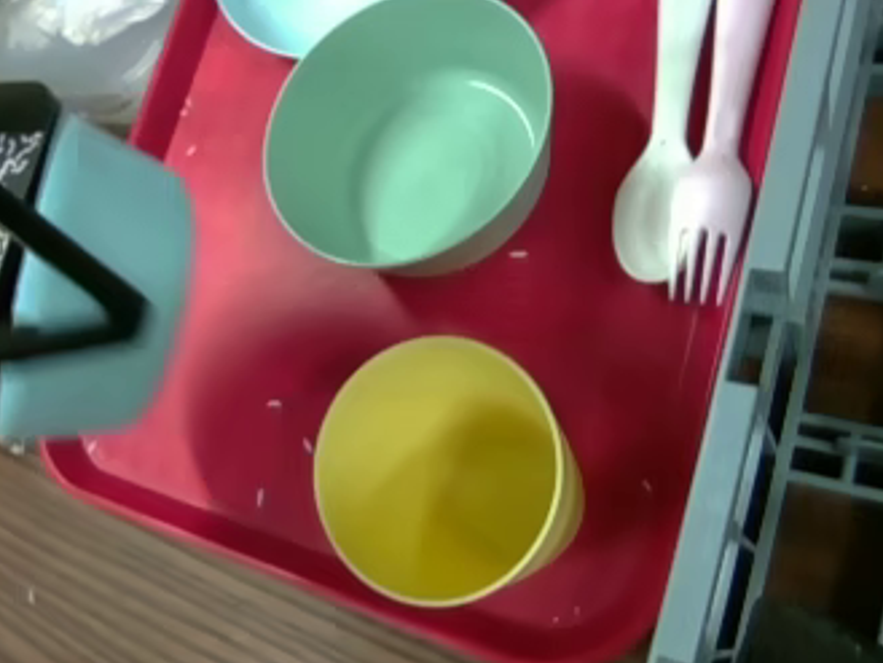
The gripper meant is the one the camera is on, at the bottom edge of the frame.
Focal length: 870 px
What is the forward (approach-axis) distance from the jaw tips to the red tray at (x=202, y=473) (millimeters)? Number only.

250

How far do the arm's fingertips sit from the fork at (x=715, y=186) (millimeters)? Number only.

260

In which lateral direction, left or right, does the red tray sit relative to the gripper?

left

